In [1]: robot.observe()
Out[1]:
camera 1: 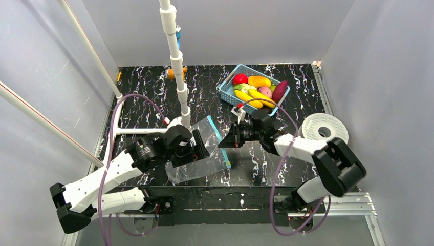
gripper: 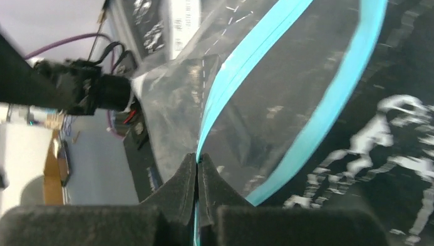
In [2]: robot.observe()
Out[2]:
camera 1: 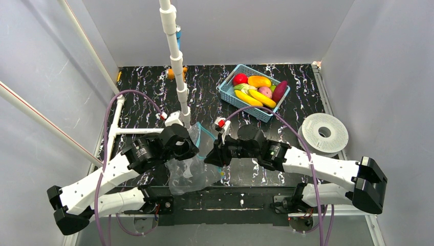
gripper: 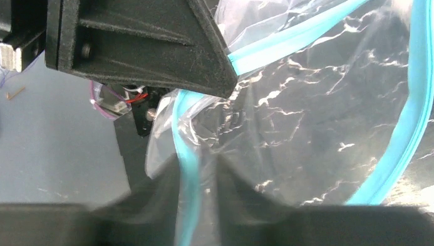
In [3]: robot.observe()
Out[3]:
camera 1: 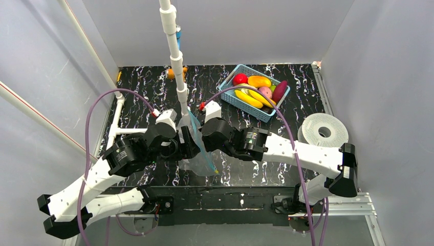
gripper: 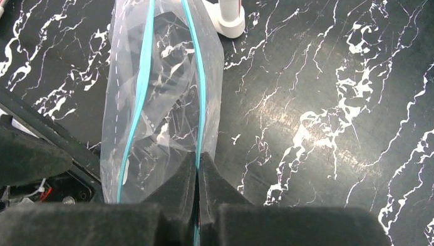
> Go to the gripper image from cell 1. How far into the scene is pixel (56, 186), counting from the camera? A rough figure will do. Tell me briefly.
Its depth is about 125 cm.
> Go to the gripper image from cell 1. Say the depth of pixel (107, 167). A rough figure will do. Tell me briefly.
It's roughly 55 cm from the lens.
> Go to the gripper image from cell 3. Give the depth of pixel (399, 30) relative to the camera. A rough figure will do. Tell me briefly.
36 cm or so.
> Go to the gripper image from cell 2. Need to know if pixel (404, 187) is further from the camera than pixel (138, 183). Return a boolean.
false
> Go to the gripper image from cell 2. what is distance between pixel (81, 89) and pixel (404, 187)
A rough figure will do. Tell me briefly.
Approximately 51 cm.
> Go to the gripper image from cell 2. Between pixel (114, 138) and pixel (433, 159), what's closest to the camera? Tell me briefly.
Pixel (433, 159), it seems.
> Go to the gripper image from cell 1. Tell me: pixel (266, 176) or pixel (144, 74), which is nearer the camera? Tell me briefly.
Pixel (266, 176), by the look of it.
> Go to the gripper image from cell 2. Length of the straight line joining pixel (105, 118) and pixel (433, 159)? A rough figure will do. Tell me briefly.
44 cm or so.
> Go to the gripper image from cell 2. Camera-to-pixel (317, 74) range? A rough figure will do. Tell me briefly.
It's roughly 33 cm from the lens.
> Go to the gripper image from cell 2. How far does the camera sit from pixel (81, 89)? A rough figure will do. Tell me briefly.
Its depth is about 50 cm.
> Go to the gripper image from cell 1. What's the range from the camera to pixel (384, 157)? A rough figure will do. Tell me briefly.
About 18 cm from the camera.
